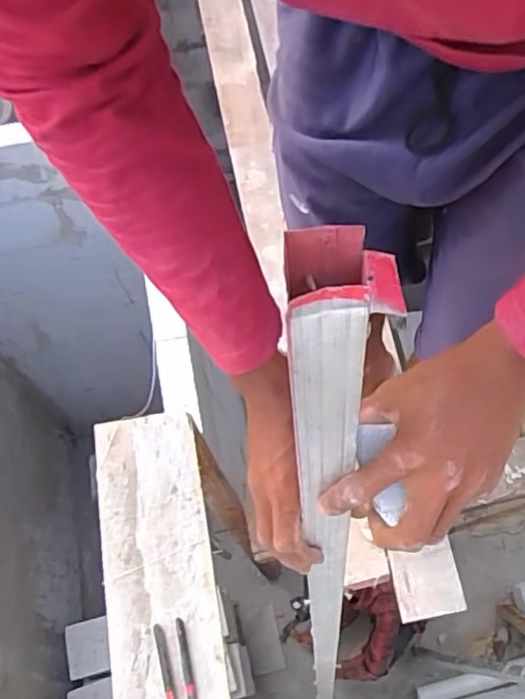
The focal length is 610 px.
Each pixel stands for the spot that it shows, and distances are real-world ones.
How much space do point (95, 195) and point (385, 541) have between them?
0.282 m

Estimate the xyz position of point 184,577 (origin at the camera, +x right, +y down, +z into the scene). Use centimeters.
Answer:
(-12.9, 39.4, 103.9)

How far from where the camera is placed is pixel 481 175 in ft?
1.755

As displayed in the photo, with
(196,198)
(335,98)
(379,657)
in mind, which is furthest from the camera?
(379,657)

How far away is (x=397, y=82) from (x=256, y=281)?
0.700ft

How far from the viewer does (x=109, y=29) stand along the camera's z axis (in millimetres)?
355

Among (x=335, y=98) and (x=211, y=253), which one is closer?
(x=211, y=253)

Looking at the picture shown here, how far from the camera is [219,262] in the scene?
44.5 cm

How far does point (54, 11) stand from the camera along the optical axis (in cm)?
33.0

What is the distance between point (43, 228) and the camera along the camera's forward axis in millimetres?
2090

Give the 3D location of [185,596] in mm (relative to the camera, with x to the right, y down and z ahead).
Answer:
(-126, 421, 1022)

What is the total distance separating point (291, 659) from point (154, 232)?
2.652 meters

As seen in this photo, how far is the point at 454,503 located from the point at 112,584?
0.834m

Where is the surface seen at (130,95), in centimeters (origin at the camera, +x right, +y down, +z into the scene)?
(-7.1, -14.2, 38.9)

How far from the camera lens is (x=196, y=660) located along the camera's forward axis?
97.1 cm

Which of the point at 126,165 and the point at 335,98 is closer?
the point at 126,165

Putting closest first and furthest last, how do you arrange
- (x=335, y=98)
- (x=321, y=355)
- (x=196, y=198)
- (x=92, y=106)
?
1. (x=321, y=355)
2. (x=92, y=106)
3. (x=196, y=198)
4. (x=335, y=98)

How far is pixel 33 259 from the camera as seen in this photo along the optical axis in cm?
219.4

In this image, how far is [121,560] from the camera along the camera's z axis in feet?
3.479

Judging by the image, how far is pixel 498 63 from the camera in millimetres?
464

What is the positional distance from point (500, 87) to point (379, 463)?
327 mm

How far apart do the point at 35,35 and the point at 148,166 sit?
0.088 meters

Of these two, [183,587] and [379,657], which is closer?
[183,587]
